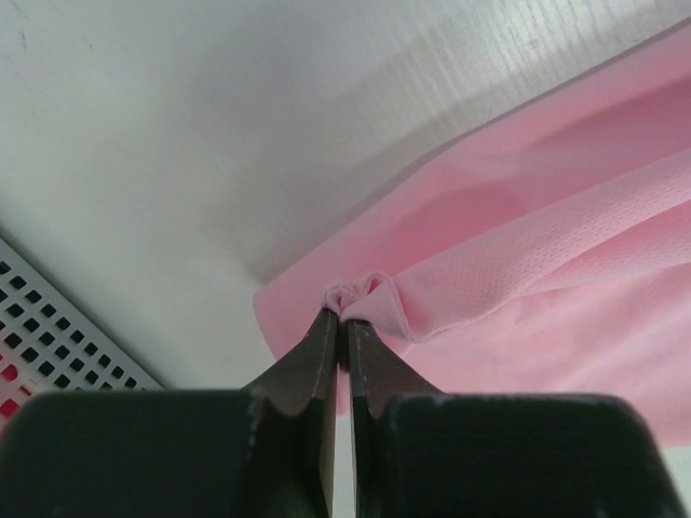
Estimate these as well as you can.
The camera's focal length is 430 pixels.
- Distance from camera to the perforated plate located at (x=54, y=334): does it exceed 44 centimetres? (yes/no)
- no
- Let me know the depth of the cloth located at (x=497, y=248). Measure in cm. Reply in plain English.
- The camera is 13.4 centimetres from the cloth located at (x=497, y=248).
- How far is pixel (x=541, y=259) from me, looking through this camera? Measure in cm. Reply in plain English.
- I'd estimate 13.3 centimetres.
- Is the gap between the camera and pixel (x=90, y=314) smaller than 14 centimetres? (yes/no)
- no
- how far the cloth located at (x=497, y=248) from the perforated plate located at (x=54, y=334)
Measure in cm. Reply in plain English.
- That's roughly 23.2 centimetres.
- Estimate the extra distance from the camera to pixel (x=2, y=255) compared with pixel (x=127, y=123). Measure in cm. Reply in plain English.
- Around 3.9 centimetres deeper.
